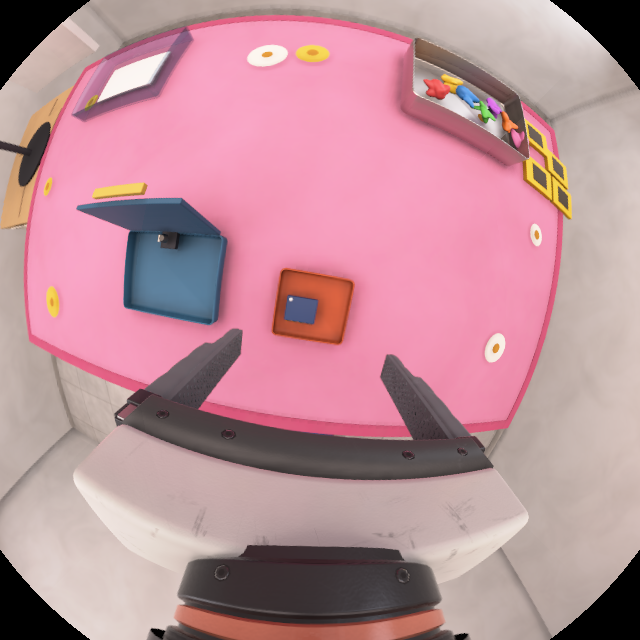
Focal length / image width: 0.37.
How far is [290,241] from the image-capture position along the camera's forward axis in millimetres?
397

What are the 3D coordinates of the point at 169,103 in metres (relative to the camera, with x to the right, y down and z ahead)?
(-0.341, -0.490, 0.296)

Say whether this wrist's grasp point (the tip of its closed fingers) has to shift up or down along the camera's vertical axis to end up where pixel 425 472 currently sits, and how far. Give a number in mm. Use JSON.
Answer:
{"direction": "down", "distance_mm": 17}

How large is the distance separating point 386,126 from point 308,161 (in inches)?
7.21

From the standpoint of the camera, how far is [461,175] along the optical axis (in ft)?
1.243

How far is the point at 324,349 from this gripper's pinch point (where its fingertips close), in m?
0.243

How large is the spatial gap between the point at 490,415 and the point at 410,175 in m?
0.665

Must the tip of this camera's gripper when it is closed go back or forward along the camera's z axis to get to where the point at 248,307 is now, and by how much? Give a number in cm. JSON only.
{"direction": "forward", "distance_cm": 21.3}

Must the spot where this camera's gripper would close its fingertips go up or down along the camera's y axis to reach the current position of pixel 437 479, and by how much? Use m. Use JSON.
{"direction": "down", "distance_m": 0.018}

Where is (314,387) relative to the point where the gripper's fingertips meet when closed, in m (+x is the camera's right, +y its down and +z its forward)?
(-0.005, 0.105, 0.259)

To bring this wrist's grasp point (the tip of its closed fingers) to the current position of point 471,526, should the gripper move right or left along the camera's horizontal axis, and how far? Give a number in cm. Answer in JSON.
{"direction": "right", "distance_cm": 4.5}

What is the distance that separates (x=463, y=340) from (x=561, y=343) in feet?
5.154

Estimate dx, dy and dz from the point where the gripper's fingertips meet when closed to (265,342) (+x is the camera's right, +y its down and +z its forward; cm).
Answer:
(-9.7, 1.1, 23.1)

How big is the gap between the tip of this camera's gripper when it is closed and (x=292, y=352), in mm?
245

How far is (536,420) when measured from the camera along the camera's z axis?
1156 mm

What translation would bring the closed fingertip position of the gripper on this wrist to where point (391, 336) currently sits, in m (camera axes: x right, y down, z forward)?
(0.146, 0.001, 0.244)

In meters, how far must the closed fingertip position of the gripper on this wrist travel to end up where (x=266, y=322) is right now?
0.242

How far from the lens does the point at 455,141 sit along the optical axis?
14.11 inches

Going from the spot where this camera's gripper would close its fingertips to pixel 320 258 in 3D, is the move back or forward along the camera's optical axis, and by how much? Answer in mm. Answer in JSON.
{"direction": "forward", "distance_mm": 202}

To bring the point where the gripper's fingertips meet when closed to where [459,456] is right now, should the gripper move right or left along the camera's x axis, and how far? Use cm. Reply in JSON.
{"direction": "right", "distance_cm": 5.6}
